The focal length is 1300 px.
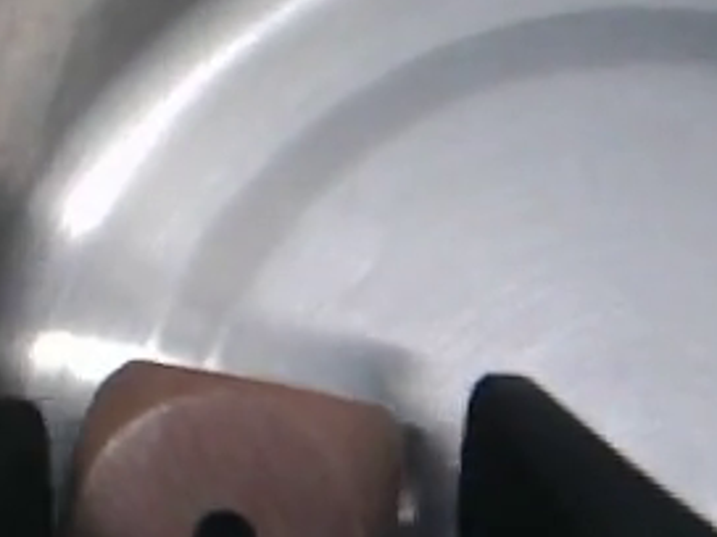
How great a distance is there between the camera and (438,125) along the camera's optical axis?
148mm

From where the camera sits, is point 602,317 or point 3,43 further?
point 602,317

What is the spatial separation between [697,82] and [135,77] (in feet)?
0.205

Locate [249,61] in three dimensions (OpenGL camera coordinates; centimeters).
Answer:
(-1.2, 2.3, -14.4)

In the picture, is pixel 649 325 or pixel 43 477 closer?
pixel 43 477

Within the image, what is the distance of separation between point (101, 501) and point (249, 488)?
0.012 m

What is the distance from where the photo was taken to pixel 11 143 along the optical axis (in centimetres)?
12.6

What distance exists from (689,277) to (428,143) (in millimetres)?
32

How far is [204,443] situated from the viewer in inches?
4.29

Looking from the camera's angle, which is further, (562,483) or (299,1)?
(299,1)

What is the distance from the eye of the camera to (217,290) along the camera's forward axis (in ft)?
0.468

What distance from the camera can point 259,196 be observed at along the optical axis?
0.474 ft

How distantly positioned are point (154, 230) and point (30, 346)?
18 millimetres

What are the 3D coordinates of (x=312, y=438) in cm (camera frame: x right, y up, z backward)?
(-0.4, -1.4, -10.9)

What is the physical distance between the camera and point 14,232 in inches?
5.14

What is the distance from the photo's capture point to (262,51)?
0.144 metres

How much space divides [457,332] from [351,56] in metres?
0.033

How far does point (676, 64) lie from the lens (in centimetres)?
15.0

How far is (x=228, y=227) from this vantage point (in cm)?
14.3

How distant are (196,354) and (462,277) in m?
0.031

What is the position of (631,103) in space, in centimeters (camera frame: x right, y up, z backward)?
(3.0, 1.9, -14.9)
